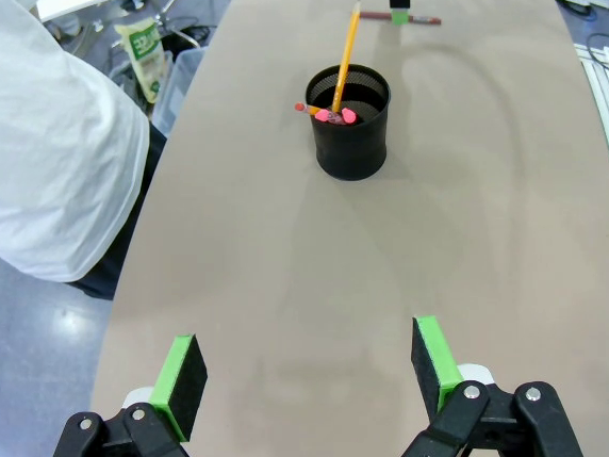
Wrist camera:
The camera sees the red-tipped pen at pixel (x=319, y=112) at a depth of 13.2 inches.
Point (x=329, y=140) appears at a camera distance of 14.4 inches.
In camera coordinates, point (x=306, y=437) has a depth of 13.1 inches.
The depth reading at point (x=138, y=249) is 17.2 inches.
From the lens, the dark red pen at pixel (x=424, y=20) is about 20.4 inches away.
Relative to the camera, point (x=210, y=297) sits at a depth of 15.8 inches.
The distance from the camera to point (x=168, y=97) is 64.6 inches.
